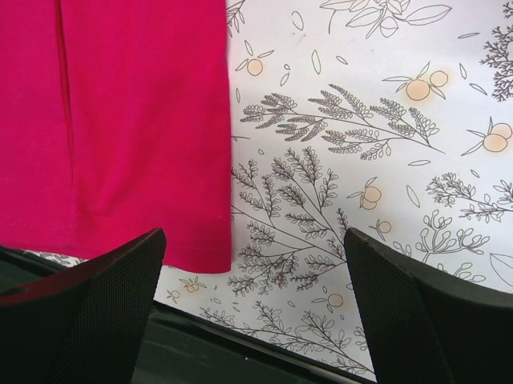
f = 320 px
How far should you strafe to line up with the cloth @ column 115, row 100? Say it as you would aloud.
left by nine centimetres
